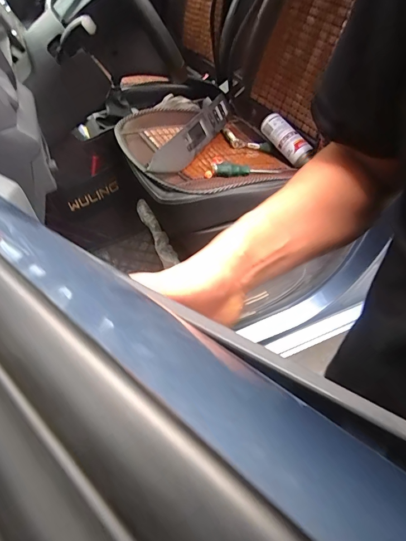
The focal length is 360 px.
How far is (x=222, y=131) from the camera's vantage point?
1011mm

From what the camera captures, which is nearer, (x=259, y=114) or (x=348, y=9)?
(x=348, y=9)

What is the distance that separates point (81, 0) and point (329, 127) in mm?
492

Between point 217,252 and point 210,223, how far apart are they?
0.551 meters

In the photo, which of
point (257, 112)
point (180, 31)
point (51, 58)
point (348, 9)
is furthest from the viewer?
point (180, 31)

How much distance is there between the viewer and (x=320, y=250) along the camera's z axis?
337mm

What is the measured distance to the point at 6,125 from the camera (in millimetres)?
477

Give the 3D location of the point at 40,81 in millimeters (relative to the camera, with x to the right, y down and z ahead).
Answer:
(-286, -335, 636)

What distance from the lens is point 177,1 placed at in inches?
56.63

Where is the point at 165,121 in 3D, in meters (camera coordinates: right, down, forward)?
(-0.107, -0.425, 1.026)

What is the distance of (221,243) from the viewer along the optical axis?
0.289 metres

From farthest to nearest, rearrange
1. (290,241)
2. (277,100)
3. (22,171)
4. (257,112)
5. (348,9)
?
1. (257,112)
2. (277,100)
3. (348,9)
4. (22,171)
5. (290,241)

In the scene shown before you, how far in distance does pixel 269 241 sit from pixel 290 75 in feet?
2.734

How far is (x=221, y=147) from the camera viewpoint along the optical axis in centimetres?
95.9

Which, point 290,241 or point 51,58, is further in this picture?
point 51,58

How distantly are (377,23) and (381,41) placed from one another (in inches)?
0.57

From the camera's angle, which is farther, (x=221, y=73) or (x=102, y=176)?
(x=221, y=73)

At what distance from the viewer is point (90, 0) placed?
1.861 feet

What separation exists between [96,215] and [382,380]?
98.5 cm

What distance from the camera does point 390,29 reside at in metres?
0.248

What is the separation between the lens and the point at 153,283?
236 millimetres

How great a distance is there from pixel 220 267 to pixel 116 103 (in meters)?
0.977

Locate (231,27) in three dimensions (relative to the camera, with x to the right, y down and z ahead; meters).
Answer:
(0.095, -0.800, 1.191)
